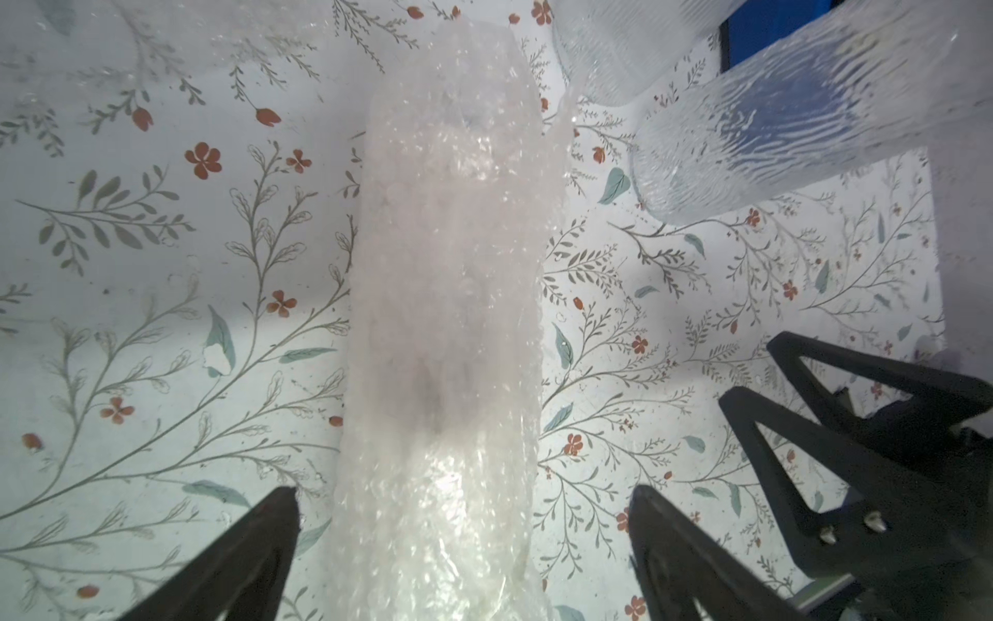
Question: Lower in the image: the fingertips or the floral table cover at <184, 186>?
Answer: the fingertips

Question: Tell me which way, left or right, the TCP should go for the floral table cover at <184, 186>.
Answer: left

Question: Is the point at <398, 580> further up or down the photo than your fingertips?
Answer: down

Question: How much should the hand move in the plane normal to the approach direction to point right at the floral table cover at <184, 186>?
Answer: 5.9 inches to the left, then 2.4 inches up

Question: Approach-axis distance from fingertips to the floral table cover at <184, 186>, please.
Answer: 4.8 inches

